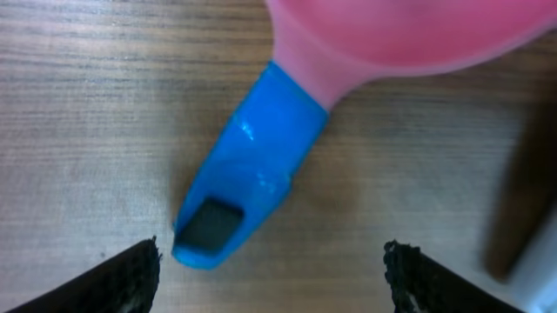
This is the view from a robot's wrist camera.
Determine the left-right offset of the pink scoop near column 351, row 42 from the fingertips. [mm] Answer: Right 21 mm.
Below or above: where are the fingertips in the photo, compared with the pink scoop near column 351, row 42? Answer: Below.
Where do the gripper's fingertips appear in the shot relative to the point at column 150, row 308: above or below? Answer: Above.
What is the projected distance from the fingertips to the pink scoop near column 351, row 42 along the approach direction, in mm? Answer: 13 mm.
